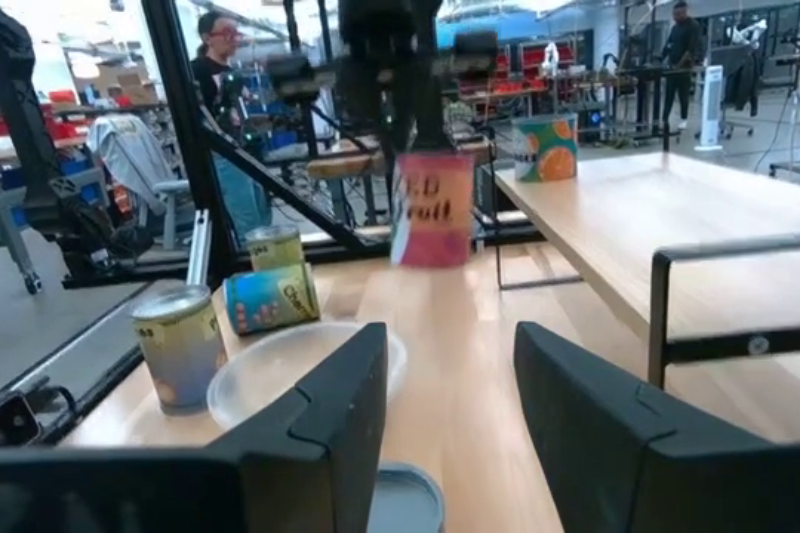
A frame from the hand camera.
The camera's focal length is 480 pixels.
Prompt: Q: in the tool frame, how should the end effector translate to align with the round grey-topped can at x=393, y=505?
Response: 0.020 m left; 0.138 m down

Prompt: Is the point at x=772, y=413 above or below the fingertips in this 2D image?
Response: below

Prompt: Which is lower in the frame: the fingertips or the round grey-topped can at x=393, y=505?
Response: the round grey-topped can at x=393, y=505

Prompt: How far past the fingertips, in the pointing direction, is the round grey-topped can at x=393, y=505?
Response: 0.083 m

